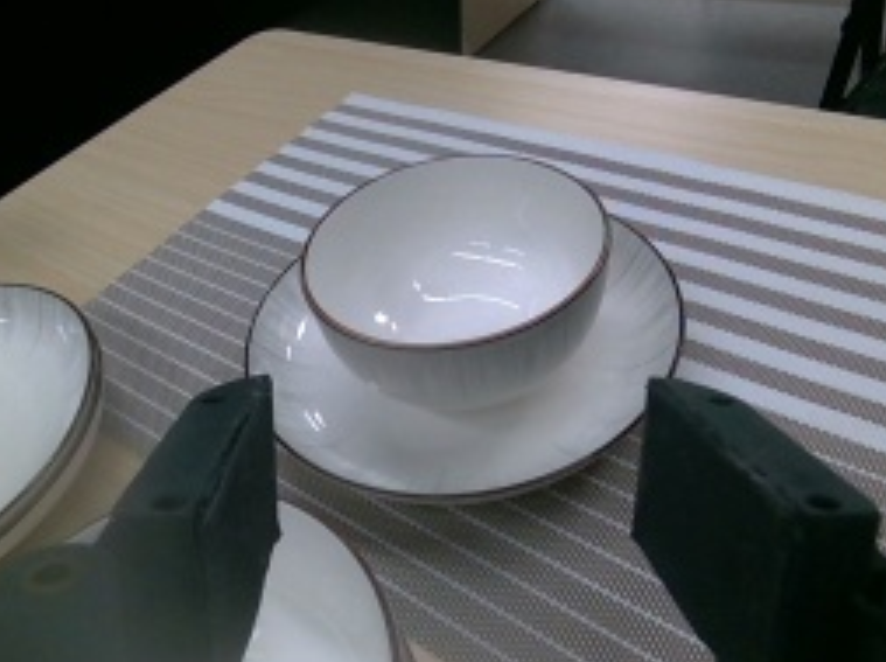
Across, is the small white bowl @ <457, 253> bigger than 14cm?
nope
Camera-to-small white bowl @ <457, 253> range? Answer in cm.
~30.9cm
